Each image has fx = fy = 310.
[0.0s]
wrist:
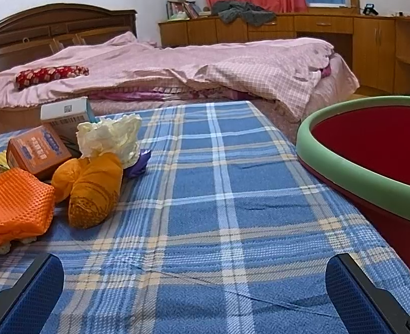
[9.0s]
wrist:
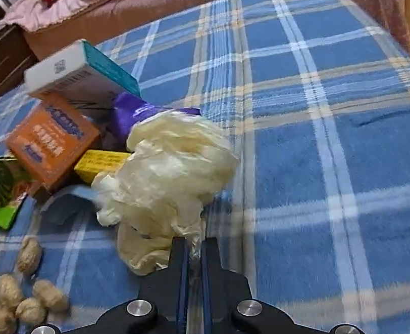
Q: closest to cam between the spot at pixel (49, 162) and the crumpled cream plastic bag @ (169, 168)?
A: The nearer one is the crumpled cream plastic bag @ (169, 168).
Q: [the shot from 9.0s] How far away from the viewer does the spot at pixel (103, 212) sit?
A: The depth is 13.0 centimeters.
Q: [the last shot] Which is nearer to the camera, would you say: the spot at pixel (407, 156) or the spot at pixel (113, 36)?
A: Closer: the spot at pixel (407, 156)
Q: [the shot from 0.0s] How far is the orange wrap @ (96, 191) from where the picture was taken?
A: Somewhere near 21.3 centimeters.
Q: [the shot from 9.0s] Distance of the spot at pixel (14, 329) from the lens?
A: Estimated at 14.1 centimeters.
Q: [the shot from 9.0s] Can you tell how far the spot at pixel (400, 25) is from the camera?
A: I'd say 57.4 centimeters.
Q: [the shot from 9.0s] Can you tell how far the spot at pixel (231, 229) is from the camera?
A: It's 14.5 centimeters away.
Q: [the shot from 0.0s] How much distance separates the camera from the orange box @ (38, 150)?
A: Its depth is about 25.2 centimeters.
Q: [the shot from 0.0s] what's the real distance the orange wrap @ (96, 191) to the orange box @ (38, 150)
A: Estimated: 8.9 centimeters.
